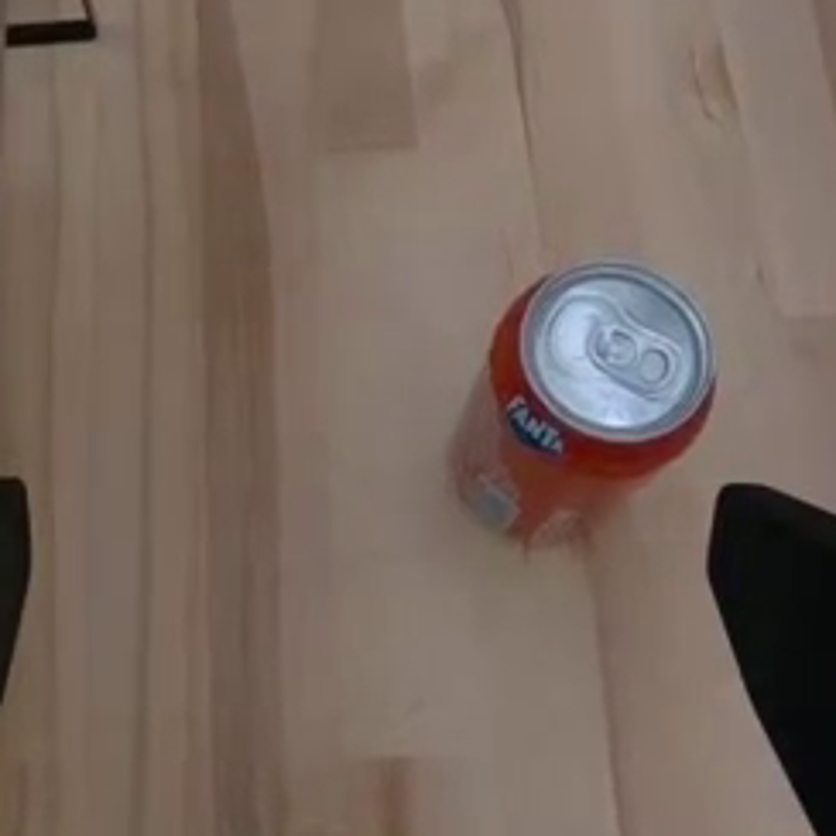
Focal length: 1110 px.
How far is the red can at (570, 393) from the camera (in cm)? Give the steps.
Physical span: about 6.0 cm
Opposite edges: (500, 323), (650, 473)
Apparent span = sqrt((650 - 500)^2 + (473 - 323)^2) = 212 px
Distance from the camera = focal length * physical span / apparent span = 1110 * 6.0 / 212 = 31.4 cm
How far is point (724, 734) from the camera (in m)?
0.39
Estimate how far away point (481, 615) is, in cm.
40.5
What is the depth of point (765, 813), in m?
0.38
